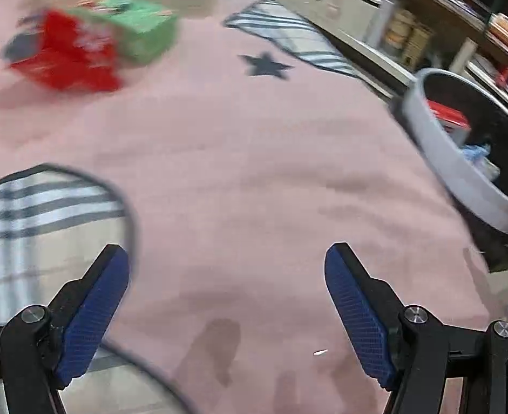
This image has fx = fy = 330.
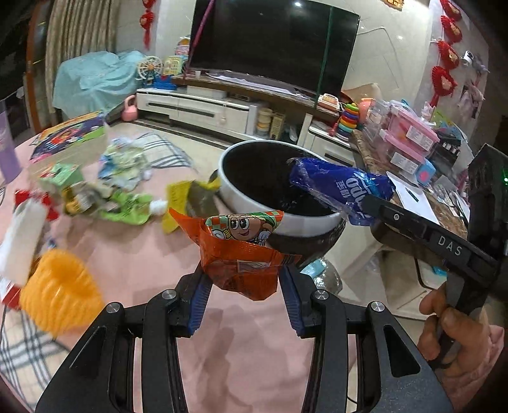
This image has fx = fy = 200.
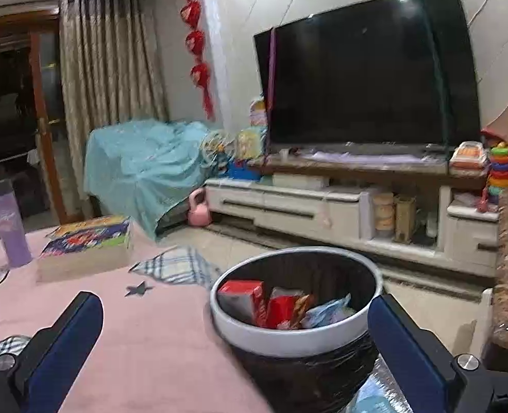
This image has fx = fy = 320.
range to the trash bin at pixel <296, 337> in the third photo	27.0 cm.
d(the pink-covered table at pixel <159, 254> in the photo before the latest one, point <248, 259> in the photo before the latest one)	12.9 cm.
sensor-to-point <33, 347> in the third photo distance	6.5 cm.
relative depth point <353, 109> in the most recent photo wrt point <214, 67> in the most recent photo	-76.9 cm.
